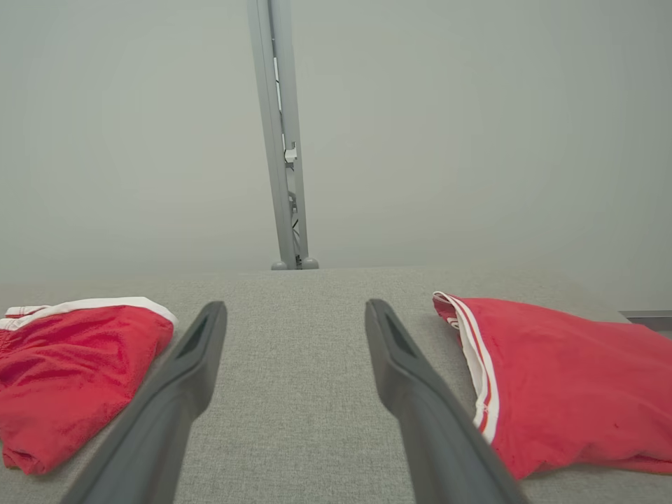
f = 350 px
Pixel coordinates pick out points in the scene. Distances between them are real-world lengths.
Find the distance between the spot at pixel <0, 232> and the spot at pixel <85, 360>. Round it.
79 cm.
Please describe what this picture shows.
The picture shows a grey, fabric-like surface with red and white cloth items lying on its left and right sides, two dark gripper fingers in the foreground, and a metal post against a plain pale wall.
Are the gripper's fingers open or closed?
They are open.
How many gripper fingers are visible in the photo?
Two gripper fingers are visible.
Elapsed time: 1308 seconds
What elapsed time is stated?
The stated elapsed time is 1308 seconds.
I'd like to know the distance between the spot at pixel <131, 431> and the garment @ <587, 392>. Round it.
30 cm.
